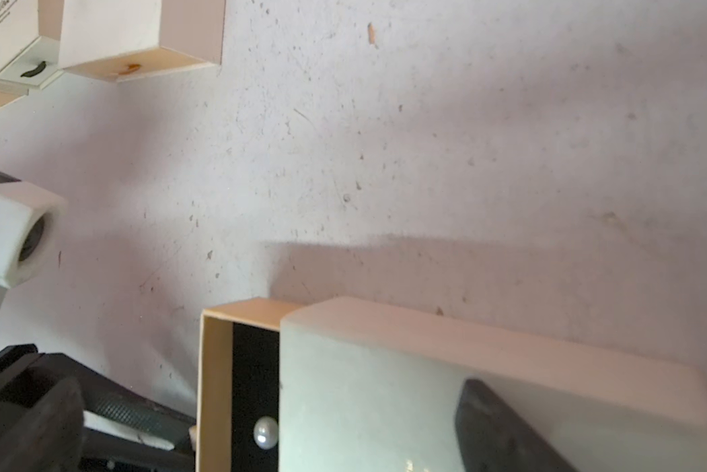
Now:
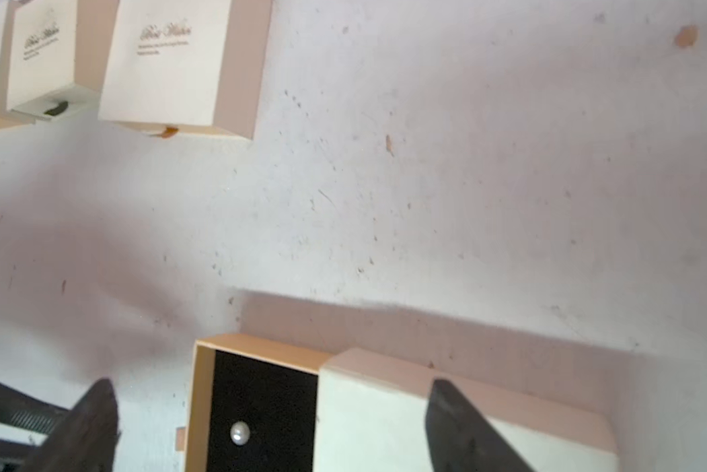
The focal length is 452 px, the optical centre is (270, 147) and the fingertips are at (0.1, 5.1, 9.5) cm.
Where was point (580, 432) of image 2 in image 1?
[653, 395]
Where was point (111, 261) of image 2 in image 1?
[98, 227]
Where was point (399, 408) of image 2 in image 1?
[378, 368]
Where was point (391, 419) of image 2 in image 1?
[369, 384]
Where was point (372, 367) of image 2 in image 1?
[352, 318]
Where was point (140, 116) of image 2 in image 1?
[93, 54]
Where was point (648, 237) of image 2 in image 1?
out of view
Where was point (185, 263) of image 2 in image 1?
[164, 218]
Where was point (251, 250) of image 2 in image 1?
[226, 193]
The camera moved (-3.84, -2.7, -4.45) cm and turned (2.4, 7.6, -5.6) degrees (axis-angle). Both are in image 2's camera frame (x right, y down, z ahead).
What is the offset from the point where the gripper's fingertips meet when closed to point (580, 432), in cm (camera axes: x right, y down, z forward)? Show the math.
Match in image 1: (653, 395)
Lens distortion: small
With the camera's turn undone = (653, 395) rotated by (-2.4, -7.6, 5.6) degrees = (544, 427)
Parallax in x = 544 - 580 = -36 px
Pixels from centre = 544 - 270 = 274 px
Depth = (focal length · move right - pixels from centre · move ahead) / parallax = (452 · (-3.84) - 274 · (-4.45)) / (-36) = (-1735.68 - (-1219.3)) / (-36) = -516.38 / (-36) = 14.3 cm
Right of the camera ≈ 9.8 cm
Down from the camera ≈ 8.4 cm
From the fingertips = (right, down, depth) - fingertips = (9.8, 8.4, 14.3) - (0.1, 5.1, 9.5) = (9.7, 3.3, 4.8) cm
Between the fingers? no
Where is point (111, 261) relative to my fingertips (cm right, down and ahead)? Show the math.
Match in image 1: (98, 227)
Lens distortion: small
With the camera's turn undone = (98, 227) rotated by (-2.4, -7.6, 5.6) degrees = (15, 231)
Parallax in x = 15 - 111 = -96 px
Pixels from centre = 15 - 270 = -255 px
Depth = (focal length · move right - pixels from centre · move ahead) / parallax = (452 · (-3.84) - (-255) · (-4.45)) / (-96) = (-1735.68 - 1134.75) / (-96) = -2870.43 / (-96) = 29.9 cm
Right of the camera ≈ -10.5 cm
Down from the camera ≈ 7.0 cm
From the fingertips = (right, down, depth) - fingertips = (-10.5, 7.0, 29.9) - (0.1, 5.1, 9.5) = (-10.6, 1.9, 20.4) cm
Between the fingers? no
